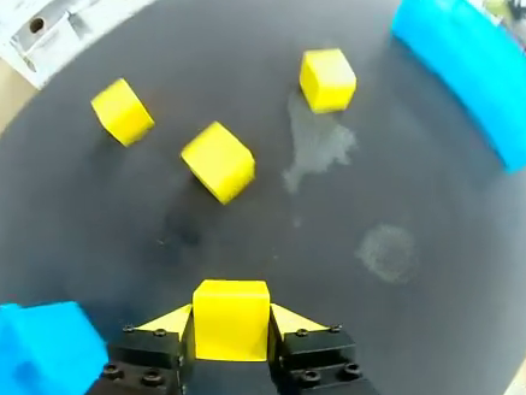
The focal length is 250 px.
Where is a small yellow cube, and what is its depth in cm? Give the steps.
Pixel: (217, 158)
Opposite edges: (201, 180), (239, 143)
Span in pixels = √((239 − 201)² + (180 − 143)²) = 53 px
Physical span ≈ 3.1 cm
Depth = focal length × physical span ÷ span in pixels = 250 × 3.1 ÷ 53 = 14.6 cm
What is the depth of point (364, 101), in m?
0.18
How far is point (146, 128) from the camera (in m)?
0.18
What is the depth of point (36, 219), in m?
0.18
